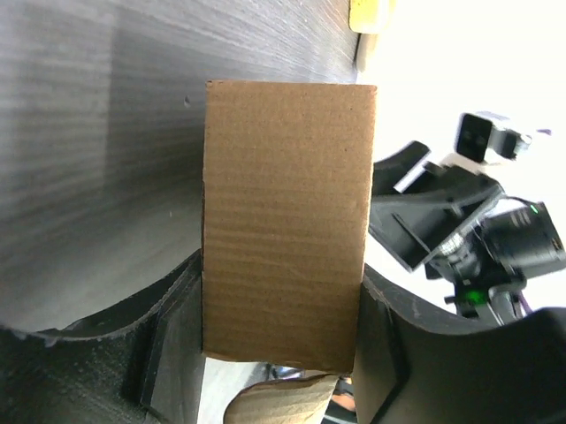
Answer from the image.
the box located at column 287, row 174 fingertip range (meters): 0.053
